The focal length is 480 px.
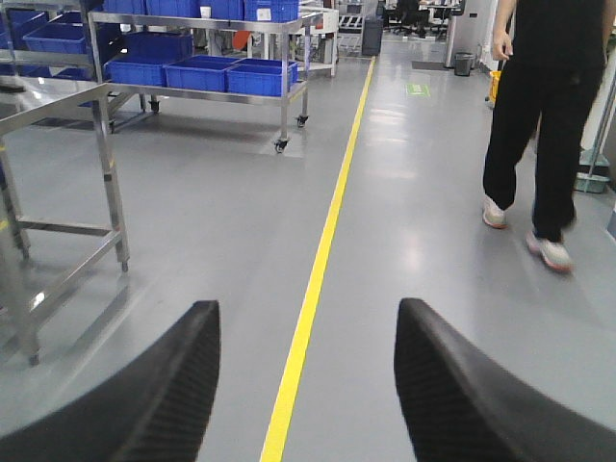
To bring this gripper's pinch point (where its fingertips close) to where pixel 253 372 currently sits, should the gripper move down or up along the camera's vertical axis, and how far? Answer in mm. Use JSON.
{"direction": "down", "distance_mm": 470}

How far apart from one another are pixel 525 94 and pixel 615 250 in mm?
909

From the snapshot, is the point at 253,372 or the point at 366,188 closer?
the point at 253,372

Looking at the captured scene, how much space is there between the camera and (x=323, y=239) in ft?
7.668

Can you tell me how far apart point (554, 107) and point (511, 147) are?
299 mm

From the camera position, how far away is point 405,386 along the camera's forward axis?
111 mm

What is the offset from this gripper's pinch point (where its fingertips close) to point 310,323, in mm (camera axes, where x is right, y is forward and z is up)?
(10, 1629, -367)

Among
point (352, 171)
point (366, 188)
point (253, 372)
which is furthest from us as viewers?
point (352, 171)

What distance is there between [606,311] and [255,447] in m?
1.478

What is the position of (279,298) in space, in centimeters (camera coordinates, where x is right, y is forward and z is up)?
(-11.1, 188.1, -32.9)

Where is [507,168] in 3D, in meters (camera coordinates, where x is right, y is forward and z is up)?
(1.001, 2.398, 0.236)

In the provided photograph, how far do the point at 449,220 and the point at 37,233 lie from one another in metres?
2.070

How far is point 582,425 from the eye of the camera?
6.8cm

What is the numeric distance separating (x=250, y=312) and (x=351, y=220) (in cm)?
92.5

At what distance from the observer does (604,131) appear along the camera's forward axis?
3043mm

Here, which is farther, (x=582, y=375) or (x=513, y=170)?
(x=513, y=170)

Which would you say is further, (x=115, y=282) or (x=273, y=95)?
(x=273, y=95)

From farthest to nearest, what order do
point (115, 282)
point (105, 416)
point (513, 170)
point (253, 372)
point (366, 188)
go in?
point (366, 188), point (513, 170), point (115, 282), point (253, 372), point (105, 416)

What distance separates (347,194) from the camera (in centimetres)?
284.5

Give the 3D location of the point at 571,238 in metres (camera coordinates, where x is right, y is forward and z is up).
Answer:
(1.343, 2.447, -0.114)

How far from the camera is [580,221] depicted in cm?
262.3

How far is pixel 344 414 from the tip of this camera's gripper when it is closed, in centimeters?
138.6

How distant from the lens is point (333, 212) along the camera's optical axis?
2621 millimetres

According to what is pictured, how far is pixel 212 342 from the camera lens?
0.354 ft

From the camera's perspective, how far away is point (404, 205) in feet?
8.978

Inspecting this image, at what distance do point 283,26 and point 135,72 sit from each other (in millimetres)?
1201

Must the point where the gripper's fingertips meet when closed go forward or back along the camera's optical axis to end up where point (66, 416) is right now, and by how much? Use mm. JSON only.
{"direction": "back", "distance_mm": 51}
